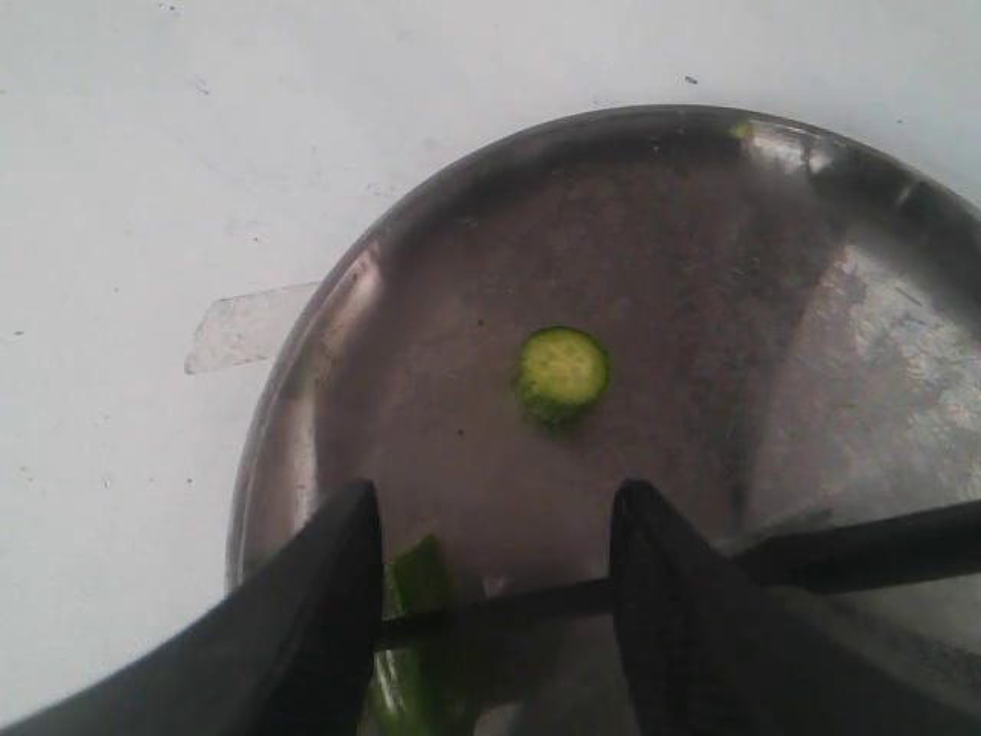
vertical TCP jog to the dark knife in wrist frame (cm) = down 5.8
TCP lateral offset to the vegetable (cm) = left 2.0
the vegetable forward offset from the gripper tips along the tool axis (cm) = 3.6
the plate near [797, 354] offset from the gripper tips along pointing direction (cm) = 10.8
finger-to-cut round slice gap (cm) = 8.3
side shift to align with the plate (cm) = right 9.0
fingers to the dark knife forward along the tool axis (cm) = 5.1
